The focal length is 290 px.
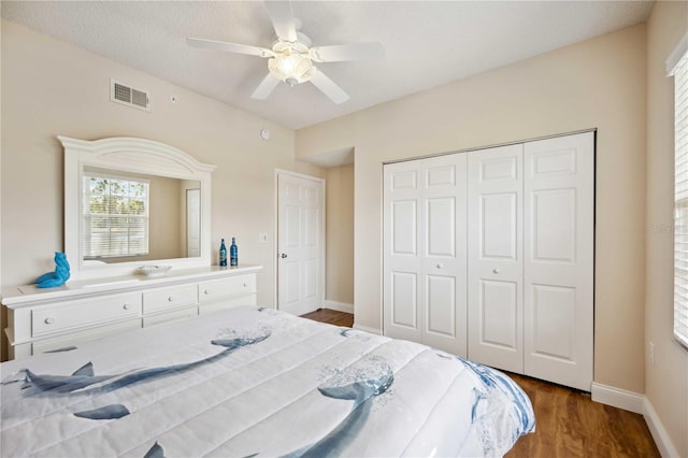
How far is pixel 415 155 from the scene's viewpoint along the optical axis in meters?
3.02

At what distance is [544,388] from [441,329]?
2.91ft

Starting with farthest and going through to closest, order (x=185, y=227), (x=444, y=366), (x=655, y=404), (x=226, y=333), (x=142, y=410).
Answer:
(x=185, y=227) → (x=655, y=404) → (x=226, y=333) → (x=444, y=366) → (x=142, y=410)

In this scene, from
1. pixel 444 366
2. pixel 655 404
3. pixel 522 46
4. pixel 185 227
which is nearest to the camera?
pixel 444 366

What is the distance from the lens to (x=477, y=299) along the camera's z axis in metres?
2.66

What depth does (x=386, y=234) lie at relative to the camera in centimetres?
324

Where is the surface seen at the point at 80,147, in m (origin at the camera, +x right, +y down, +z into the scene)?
(-2.00, -0.61, 2.22)

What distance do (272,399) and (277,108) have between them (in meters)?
3.14

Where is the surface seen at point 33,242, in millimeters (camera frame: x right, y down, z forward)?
(-2199, 95, 2080)

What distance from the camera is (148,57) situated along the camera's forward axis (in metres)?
2.40

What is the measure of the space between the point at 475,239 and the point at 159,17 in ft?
9.66

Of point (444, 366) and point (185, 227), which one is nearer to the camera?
point (444, 366)

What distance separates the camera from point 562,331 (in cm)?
229

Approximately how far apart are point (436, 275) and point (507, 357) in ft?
2.92

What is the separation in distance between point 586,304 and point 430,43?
2281 millimetres

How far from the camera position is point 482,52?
2.32m

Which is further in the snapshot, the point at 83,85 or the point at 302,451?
the point at 83,85

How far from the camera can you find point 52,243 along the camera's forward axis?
2162 mm

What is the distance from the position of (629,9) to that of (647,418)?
8.55 feet

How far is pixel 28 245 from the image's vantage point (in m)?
2.05

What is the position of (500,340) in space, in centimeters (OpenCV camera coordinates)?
(136, 97, 255)

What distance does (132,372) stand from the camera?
107 cm
